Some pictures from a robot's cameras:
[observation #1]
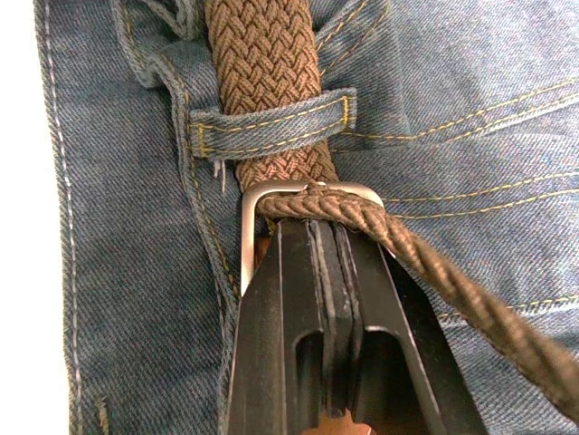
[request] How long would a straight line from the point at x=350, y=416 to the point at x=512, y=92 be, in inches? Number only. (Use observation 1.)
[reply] 5
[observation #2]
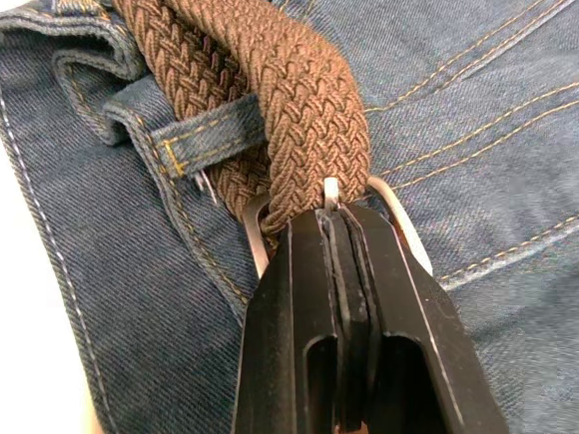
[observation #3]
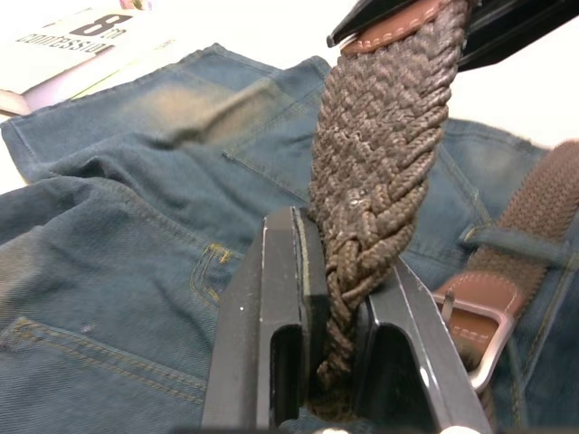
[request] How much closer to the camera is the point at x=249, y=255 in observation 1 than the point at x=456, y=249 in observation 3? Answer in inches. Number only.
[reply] 5
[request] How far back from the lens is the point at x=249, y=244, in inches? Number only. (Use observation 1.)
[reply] 3
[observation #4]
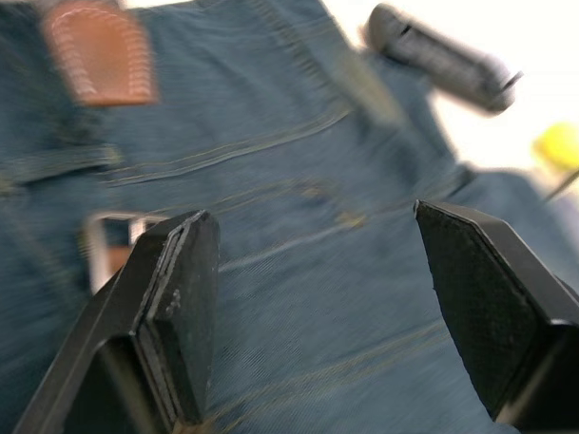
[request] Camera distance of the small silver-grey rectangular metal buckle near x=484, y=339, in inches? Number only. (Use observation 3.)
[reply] 6
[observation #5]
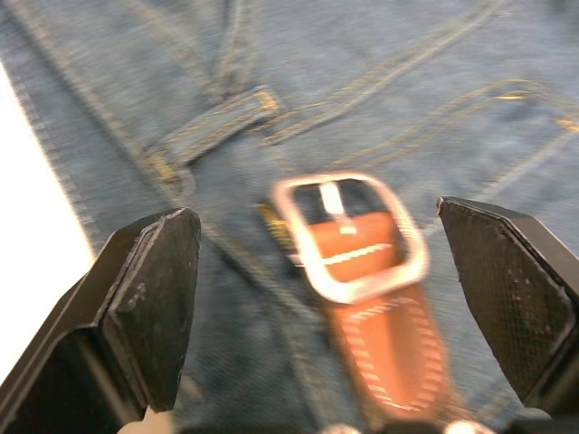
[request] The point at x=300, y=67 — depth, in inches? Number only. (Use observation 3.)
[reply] 15
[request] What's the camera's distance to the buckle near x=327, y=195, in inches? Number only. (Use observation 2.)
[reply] 4
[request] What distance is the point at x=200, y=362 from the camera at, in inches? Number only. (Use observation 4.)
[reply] 3
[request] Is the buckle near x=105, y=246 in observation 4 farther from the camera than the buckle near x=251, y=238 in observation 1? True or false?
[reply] true
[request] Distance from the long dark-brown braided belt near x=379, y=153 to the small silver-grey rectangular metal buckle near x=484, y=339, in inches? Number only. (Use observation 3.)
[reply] 5
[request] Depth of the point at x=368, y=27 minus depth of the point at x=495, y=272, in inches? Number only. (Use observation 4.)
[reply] 15
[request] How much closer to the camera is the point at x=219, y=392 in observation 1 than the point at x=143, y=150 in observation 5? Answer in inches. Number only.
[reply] 2
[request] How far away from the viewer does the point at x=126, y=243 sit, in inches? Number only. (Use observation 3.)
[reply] 9
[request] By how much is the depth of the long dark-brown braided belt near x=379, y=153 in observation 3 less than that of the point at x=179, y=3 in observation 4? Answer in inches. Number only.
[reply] 9
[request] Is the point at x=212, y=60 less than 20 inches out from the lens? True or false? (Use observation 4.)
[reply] true
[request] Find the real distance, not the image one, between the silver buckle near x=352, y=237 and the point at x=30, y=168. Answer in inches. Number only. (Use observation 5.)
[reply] 5
